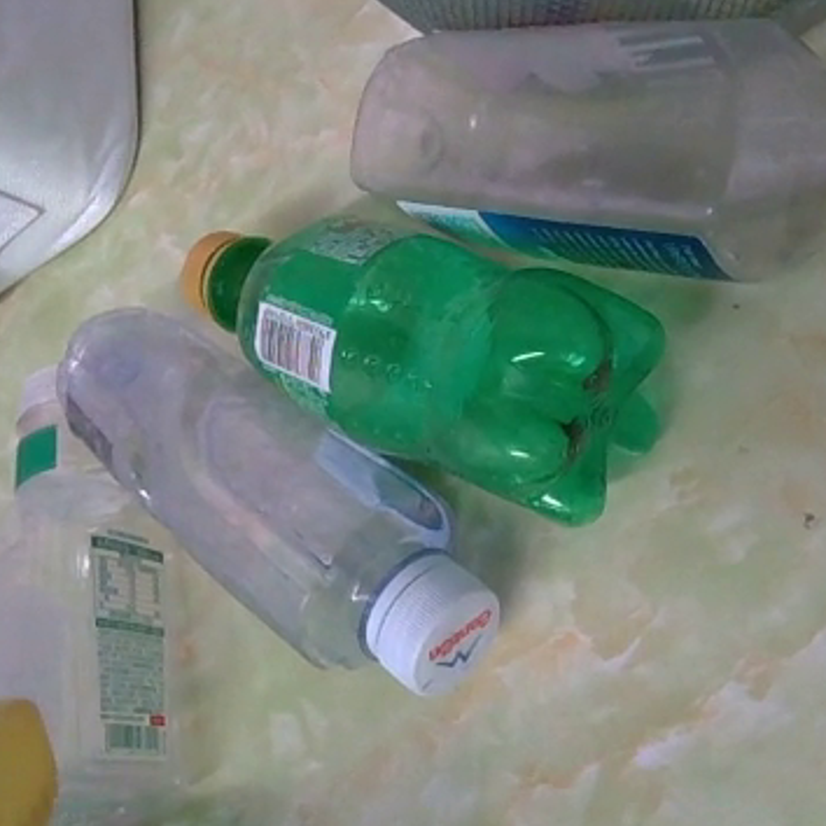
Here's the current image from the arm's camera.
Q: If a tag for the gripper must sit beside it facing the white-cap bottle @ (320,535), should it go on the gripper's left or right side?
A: Left.
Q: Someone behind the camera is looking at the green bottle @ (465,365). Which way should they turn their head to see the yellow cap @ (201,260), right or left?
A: Left.
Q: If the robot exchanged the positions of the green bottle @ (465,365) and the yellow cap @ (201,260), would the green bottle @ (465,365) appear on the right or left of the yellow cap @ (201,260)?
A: Left.
